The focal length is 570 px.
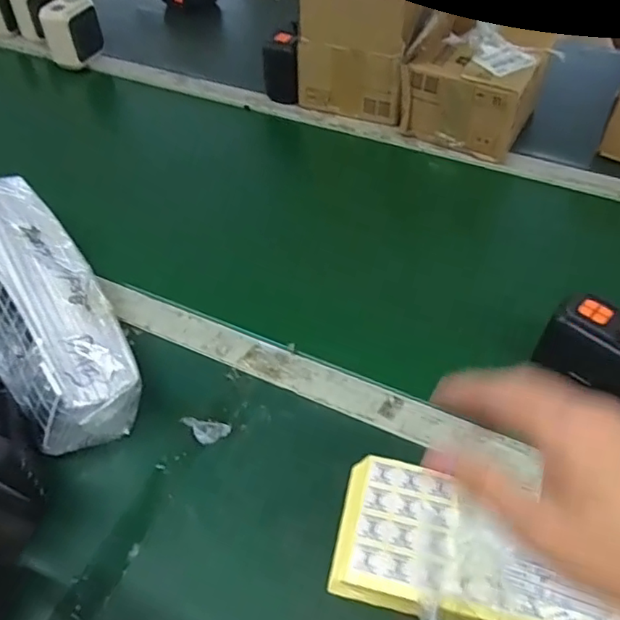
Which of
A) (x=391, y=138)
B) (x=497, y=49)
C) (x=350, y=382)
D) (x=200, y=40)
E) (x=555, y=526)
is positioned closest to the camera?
(x=555, y=526)

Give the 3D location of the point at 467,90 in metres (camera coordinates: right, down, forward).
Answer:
(0.196, -0.273, 0.708)

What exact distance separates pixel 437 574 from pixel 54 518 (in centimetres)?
28.1

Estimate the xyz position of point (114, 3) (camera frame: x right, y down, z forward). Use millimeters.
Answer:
(-380, -595, 1106)

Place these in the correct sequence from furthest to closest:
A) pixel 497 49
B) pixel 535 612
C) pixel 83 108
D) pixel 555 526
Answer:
1. pixel 83 108
2. pixel 497 49
3. pixel 535 612
4. pixel 555 526

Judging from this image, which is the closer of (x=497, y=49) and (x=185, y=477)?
(x=185, y=477)

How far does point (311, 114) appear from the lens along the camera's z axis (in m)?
0.836

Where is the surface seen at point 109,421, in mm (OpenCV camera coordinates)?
(-160, 89, 454)

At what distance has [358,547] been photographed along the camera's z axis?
1.243ft

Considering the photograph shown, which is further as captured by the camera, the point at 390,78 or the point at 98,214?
the point at 98,214

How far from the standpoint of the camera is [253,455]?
46.4 cm

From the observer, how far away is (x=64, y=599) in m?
0.388

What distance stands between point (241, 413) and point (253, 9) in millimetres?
1014

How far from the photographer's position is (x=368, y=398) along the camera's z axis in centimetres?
50.3

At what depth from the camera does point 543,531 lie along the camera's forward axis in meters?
0.213

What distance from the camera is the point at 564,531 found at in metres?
0.209

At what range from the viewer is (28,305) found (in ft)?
1.642

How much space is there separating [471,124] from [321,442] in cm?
48.0

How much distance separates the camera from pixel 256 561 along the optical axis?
414 mm

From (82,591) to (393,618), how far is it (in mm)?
213

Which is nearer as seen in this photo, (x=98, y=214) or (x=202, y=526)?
(x=202, y=526)

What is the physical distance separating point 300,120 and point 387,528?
2.066 ft

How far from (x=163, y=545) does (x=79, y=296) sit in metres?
0.221
